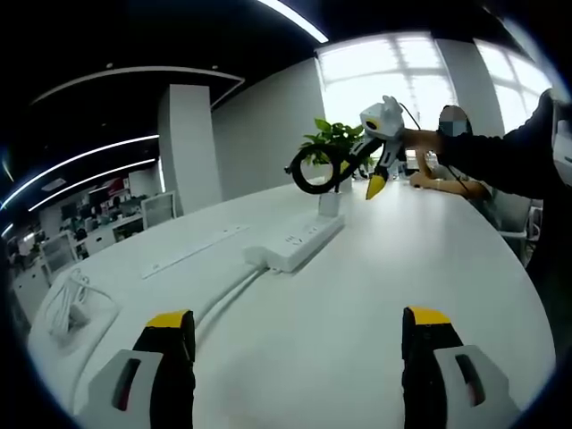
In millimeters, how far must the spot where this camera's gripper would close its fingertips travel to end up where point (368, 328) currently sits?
78

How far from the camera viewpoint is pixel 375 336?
0.126 metres

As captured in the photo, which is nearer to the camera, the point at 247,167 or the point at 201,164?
the point at 201,164

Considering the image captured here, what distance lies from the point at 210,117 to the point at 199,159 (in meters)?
0.789

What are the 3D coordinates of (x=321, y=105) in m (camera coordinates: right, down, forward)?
(0.357, -1.568, 2.111)

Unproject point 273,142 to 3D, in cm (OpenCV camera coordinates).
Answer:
(-30.3, -124.0, 266.5)

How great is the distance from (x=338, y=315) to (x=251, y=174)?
317.3 cm

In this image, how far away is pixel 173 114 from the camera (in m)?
1.993

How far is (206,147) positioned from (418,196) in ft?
9.548

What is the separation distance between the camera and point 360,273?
0.220 m

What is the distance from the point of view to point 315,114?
2202 millimetres

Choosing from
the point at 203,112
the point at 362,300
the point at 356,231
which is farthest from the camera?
the point at 203,112

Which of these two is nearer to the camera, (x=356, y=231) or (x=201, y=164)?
(x=356, y=231)

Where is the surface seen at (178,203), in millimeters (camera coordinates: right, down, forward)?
(-1658, -307, 2344)

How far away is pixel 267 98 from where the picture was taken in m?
2.485

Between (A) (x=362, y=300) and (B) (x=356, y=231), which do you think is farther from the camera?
(B) (x=356, y=231)

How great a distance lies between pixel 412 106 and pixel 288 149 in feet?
5.881

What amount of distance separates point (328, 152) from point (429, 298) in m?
0.285

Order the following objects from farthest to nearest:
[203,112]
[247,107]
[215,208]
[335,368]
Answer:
[247,107]
[203,112]
[215,208]
[335,368]

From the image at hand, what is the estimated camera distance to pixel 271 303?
0.622 feet

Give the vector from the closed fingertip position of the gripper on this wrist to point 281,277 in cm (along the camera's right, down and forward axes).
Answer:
(-1.4, 1.7, 11.2)

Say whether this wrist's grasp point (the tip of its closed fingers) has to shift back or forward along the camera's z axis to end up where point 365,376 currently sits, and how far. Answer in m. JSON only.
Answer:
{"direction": "back", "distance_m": 0.031}

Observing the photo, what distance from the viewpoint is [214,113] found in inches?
126.83

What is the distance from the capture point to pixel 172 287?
23.1 centimetres

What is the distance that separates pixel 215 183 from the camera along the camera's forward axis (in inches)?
108.79

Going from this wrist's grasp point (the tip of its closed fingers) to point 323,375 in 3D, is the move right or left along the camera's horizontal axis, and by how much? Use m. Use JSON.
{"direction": "right", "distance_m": 0.023}

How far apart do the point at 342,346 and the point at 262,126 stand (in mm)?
3099
